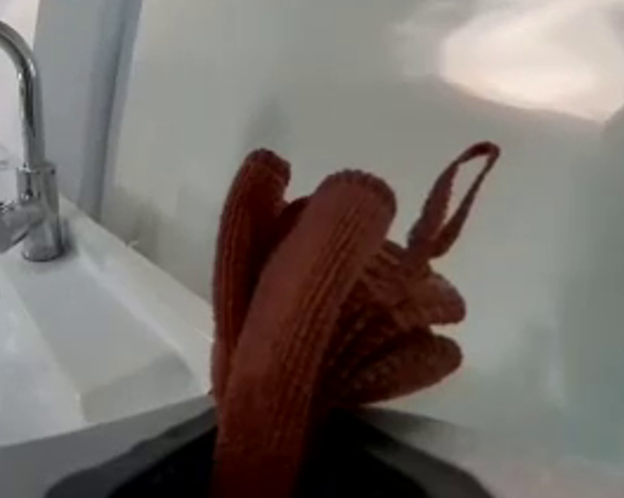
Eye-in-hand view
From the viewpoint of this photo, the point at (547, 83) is 26.2 centimetres away.
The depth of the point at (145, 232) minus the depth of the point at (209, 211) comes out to 8.9 centimetres.
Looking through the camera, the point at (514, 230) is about 30.1 centimetres away.
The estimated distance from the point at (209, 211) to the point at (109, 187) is 28.5 centimetres.
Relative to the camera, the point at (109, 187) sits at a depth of 61.7 centimetres.
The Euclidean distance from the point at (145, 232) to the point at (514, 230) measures 54.4 centimetres.
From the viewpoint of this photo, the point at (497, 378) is 32.9 centimetres away.
